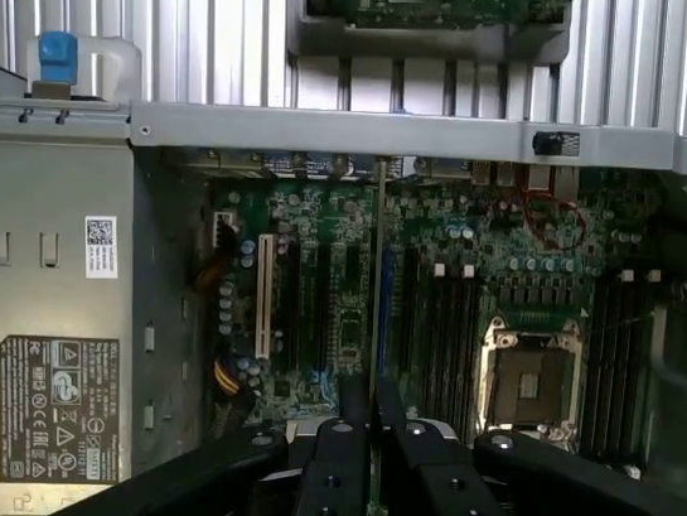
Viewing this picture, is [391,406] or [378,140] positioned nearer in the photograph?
[391,406]

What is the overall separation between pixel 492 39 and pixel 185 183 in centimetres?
24.7

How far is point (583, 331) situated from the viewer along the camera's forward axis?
0.38 meters

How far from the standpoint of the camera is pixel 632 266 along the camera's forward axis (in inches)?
14.76

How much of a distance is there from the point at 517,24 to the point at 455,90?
0.06 meters

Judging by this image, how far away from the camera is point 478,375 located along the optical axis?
37.6 centimetres

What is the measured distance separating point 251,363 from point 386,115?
0.23 metres

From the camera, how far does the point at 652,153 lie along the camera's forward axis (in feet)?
0.69

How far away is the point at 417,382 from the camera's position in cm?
37.4

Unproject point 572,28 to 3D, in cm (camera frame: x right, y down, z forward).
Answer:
(17.4, -17.4, 37.5)

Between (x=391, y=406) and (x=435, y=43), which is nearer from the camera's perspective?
(x=391, y=406)

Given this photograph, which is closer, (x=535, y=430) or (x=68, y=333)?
(x=68, y=333)

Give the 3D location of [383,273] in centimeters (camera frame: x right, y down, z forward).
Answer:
(2.9, 1.1, 36.5)

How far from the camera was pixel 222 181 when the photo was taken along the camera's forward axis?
1.149ft

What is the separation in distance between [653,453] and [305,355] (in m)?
0.28

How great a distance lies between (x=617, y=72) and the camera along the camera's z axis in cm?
38.1

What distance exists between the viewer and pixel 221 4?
0.35 metres
